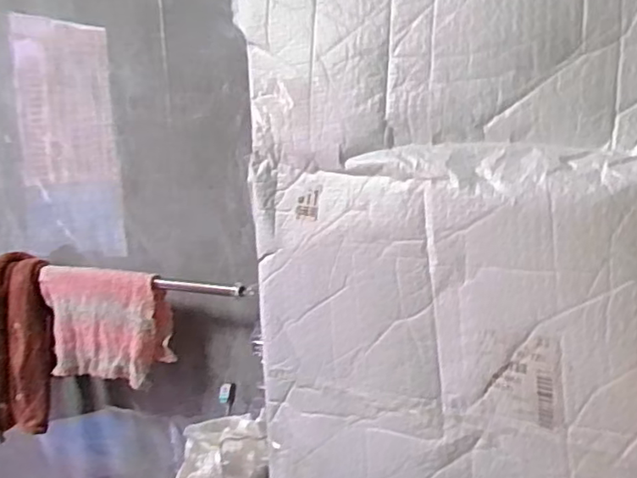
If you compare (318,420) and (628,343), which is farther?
(318,420)

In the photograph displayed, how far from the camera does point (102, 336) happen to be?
891 mm

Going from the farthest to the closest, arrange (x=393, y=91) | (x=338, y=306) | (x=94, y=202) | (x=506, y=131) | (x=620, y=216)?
1. (x=94, y=202)
2. (x=338, y=306)
3. (x=393, y=91)
4. (x=506, y=131)
5. (x=620, y=216)

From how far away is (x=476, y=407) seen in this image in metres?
0.502

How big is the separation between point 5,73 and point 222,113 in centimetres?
68.7

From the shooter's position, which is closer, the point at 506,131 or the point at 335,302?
the point at 506,131

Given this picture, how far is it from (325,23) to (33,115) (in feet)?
2.507

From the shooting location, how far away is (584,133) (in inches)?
17.10

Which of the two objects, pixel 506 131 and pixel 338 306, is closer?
pixel 506 131

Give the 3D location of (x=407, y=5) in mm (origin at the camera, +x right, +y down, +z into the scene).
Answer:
(70, -183, 502)

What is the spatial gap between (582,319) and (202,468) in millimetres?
464

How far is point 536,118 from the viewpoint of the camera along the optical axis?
0.450 metres

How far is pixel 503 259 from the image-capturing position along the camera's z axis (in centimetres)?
45.6

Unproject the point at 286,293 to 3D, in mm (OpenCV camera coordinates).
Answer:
(-30, 52, 611)

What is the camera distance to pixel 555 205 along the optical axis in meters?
0.422

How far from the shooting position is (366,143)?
0.529 meters

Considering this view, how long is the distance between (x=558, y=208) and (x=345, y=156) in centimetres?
19.0

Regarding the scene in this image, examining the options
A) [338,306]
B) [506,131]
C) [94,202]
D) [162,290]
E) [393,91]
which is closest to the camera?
[506,131]

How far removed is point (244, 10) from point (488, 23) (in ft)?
0.826

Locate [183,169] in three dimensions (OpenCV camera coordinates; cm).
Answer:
(-18.2, -9.4, 86.2)

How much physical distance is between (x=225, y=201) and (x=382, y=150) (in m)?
0.336

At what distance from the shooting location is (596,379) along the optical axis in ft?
1.422

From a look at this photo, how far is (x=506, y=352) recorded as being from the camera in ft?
1.551
